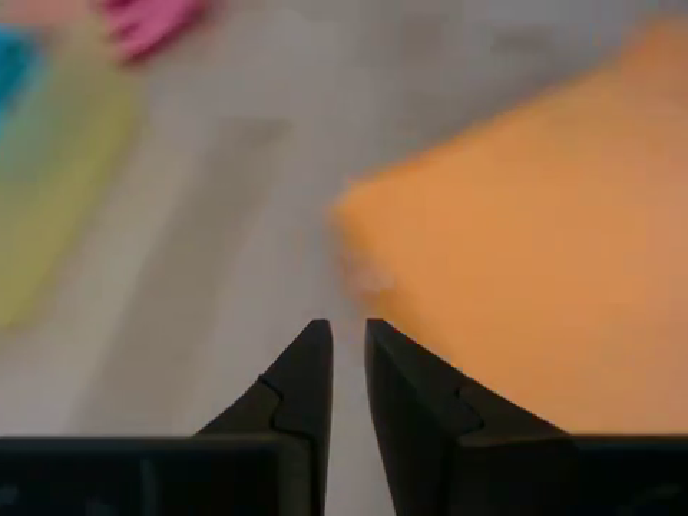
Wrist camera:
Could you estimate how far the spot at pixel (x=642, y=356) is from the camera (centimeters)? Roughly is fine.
17
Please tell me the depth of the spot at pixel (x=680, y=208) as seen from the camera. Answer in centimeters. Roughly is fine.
20
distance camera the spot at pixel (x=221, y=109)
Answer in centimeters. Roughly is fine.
27
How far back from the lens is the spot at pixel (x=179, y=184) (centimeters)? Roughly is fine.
25
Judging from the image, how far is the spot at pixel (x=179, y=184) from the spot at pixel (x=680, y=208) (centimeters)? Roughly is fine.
23
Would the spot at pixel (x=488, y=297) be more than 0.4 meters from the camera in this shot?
No
